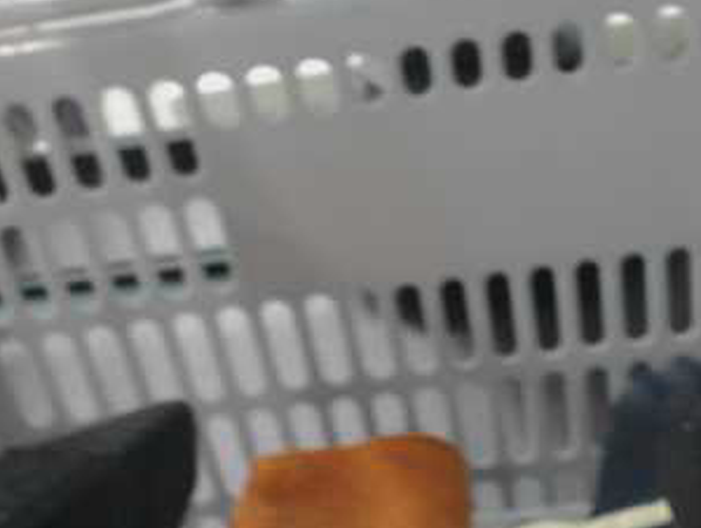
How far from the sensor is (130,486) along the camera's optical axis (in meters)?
0.133

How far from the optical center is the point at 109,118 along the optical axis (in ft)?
1.375

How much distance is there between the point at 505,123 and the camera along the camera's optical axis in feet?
1.376

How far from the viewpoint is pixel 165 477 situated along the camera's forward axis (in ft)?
0.478

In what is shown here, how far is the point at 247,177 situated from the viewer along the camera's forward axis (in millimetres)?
426

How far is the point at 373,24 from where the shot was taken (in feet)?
1.318

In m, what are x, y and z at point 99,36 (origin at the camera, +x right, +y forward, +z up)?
(-0.064, 0.397, 0.058)

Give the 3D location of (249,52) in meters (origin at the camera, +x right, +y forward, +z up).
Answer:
(-0.026, 0.404, 0.055)

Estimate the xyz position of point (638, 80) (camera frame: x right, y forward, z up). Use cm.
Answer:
(7.8, 41.4, 4.9)

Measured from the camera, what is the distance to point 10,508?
4.42 inches

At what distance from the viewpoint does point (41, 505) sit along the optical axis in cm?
11.4

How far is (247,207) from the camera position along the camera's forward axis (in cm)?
43.1
